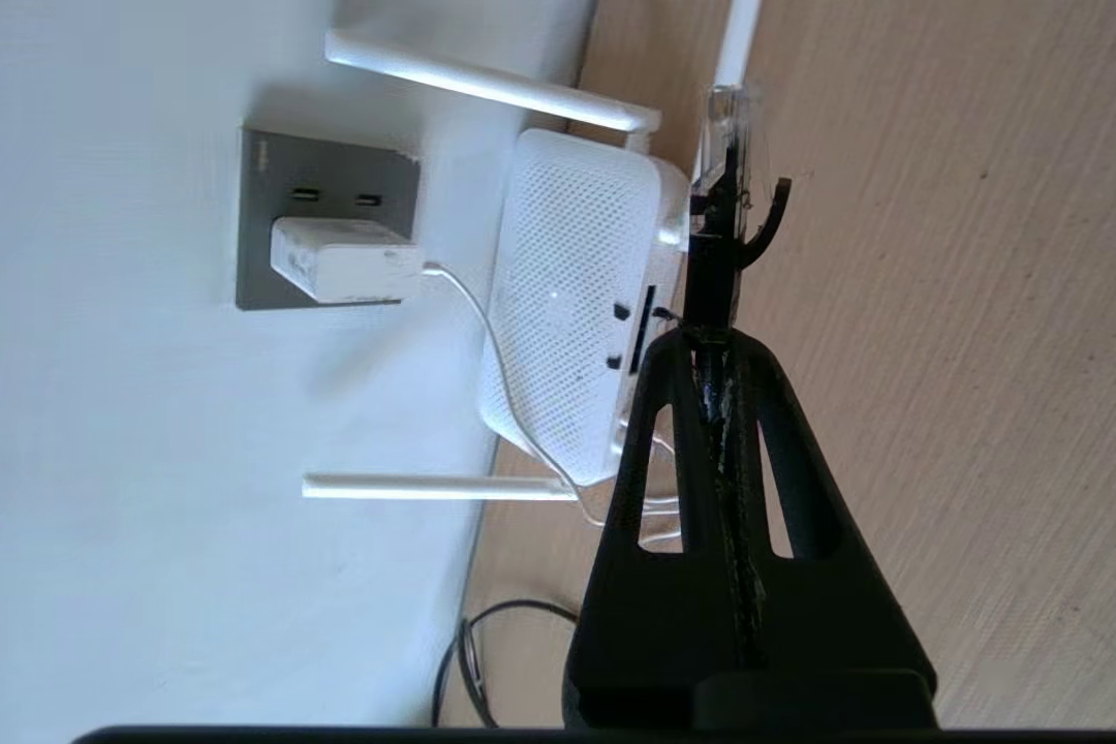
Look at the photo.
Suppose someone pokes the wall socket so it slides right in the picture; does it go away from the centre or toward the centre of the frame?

toward the centre

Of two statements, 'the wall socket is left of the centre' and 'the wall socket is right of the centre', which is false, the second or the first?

the second

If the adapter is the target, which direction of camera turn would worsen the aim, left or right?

right

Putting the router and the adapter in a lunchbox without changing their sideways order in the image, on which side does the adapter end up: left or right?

left

